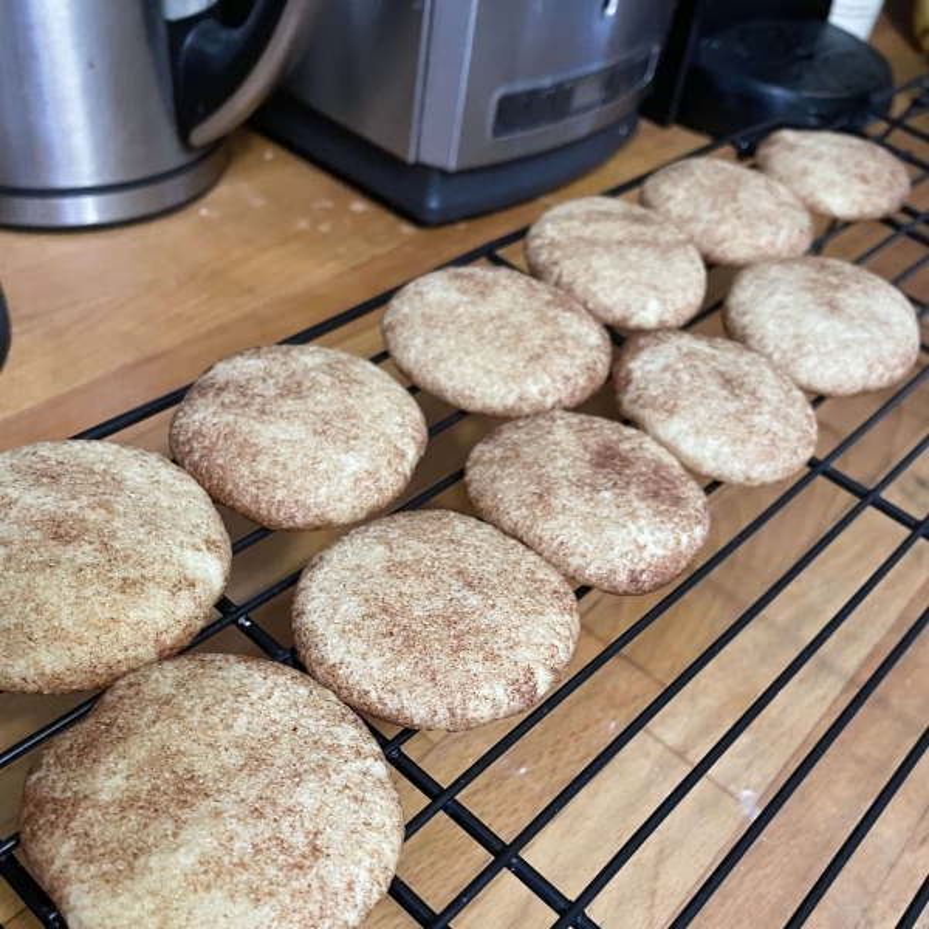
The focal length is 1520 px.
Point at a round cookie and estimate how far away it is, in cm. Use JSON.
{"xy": [435, 621], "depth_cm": 43.5}
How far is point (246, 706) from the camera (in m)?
0.411
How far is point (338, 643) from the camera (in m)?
0.430
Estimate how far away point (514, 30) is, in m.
0.581
